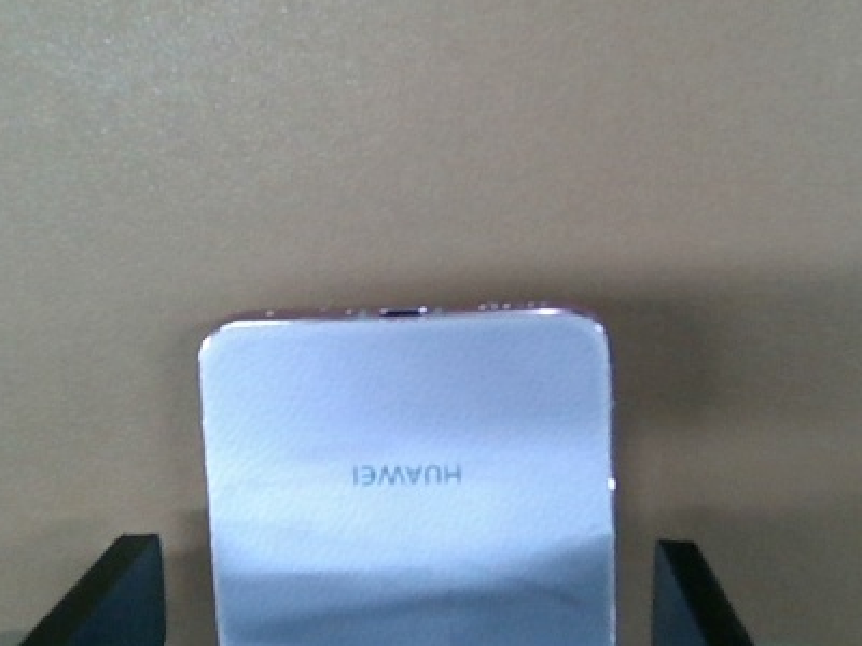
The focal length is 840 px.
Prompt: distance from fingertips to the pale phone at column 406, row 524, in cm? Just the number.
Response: 2.5

